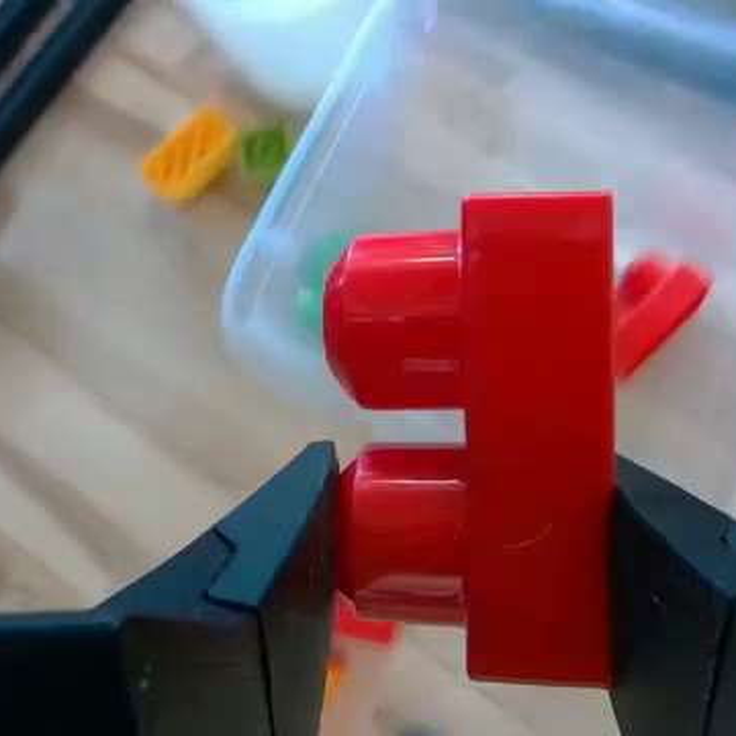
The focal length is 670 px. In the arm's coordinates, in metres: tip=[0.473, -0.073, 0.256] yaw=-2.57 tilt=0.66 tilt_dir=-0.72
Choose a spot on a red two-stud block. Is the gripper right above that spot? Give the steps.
Red two-stud block: pixel (489, 426)
Spot straight below the gripper: (466, 481)
Offset right in the picture ≈ 0.005 m
Offset up in the picture ≈ 0.005 m
Picture right, in the arm's axes = (cos(yaw), sin(yaw)) = (cos(-2.57), sin(-2.57)) = (-0.841, -0.541)
Picture up, in the arm's axes = (-sin(yaw), cos(yaw)) = (0.541, -0.841)
Move = offset right × picture right + offset up × picture up = 0.005 × (-0.841, -0.541) + 0.005 × (0.541, -0.841) = (-0.001, -0.007) m
Goal = tip + move = (0.473, -0.073) + (-0.001, -0.007) = (0.472, -0.080) m
Distance to move = √((-0.001)² + (-0.007)²) = 0.007 m
Lined up (within 0.02 m)? 0.007 < 0.02, so yes
